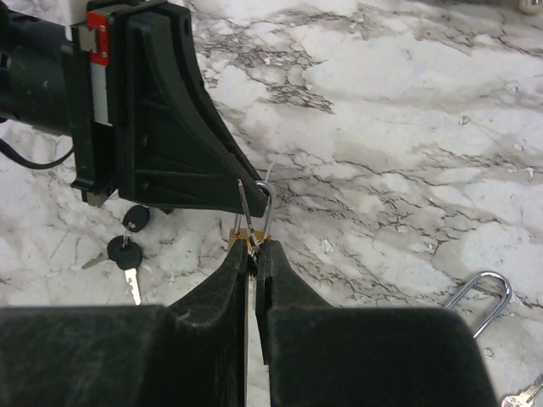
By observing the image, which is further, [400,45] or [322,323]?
[400,45]

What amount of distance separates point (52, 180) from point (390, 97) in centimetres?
34.5

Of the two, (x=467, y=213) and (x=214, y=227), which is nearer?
(x=467, y=213)

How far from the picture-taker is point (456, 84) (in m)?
0.267

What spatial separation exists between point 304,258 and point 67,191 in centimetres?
25.4

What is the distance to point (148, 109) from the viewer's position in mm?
169

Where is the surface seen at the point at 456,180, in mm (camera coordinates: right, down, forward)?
(134, -18, 243)

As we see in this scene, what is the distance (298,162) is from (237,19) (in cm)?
18.9

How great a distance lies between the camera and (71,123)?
157mm

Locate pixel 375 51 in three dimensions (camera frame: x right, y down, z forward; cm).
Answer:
(9.2, -13.8, 29.7)

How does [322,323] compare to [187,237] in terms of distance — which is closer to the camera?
[322,323]

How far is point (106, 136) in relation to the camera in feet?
0.552

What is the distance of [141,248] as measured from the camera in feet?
0.952

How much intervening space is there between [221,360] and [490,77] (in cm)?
30.4

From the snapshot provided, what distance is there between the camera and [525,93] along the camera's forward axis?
25.1 cm

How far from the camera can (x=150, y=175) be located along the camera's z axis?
193 millimetres

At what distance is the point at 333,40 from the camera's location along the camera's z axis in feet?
1.027

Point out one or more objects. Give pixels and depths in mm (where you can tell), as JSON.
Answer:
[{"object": "long shackle", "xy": [484, 297], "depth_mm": 215}, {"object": "small brass padlock", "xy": [242, 233]}, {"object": "thin silver key", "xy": [248, 218], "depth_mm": 203}]
